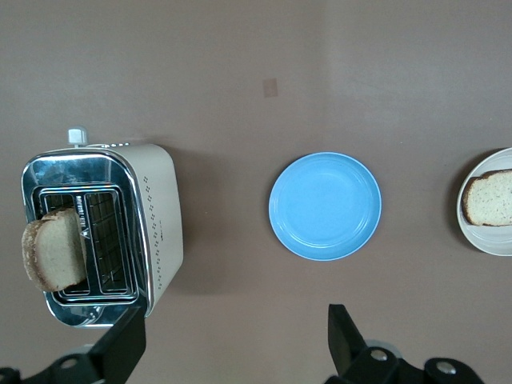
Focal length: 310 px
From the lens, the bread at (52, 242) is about 0.379 m away.
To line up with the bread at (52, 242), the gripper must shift left.
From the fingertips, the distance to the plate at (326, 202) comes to 0.421 m.
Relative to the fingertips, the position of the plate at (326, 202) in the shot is higher.
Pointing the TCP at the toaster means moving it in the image up.
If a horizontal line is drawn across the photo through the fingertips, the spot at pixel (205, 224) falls above it.
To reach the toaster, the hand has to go left.
